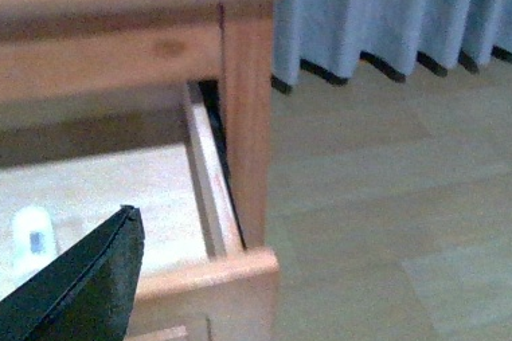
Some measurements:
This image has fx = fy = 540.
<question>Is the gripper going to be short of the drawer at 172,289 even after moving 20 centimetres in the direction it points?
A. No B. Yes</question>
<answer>A</answer>
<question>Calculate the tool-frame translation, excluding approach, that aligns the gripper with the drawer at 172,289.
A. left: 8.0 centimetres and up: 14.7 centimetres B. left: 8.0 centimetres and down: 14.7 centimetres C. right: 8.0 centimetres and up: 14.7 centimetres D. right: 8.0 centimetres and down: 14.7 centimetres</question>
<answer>B</answer>
